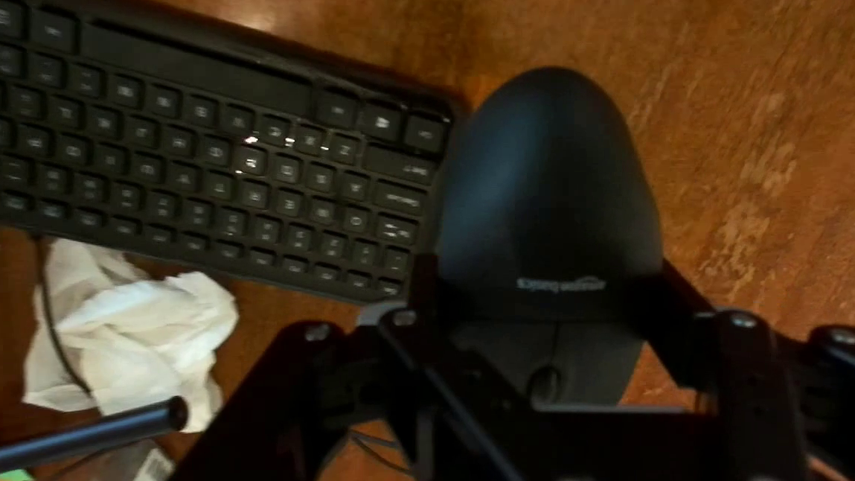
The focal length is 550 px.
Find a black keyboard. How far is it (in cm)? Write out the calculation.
Position in the image: (172, 141)
Opposite edges: (161, 258), (213, 21)
Size in pixels = √((213 − 161)² + (258 − 21)²) = 243 px
Physical size ≈ 13.5 cm
Depth = focal length × physical size / size in pixels = 550 × 13.5 / 243 = 30.6 cm
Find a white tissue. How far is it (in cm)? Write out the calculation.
Position in the image: (142, 327)
Opposite edges: (37, 320), (214, 354)
Size in pixels = √((214 − 37)² + (354 − 320)²) = 180 px
Physical size ≈ 11.1 cm
Depth = focal length × physical size / size in pixels = 550 × 11.1 / 180 = 33.9 cm
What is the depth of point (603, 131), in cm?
13.6
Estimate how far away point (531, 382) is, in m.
0.148
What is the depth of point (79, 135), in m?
0.285
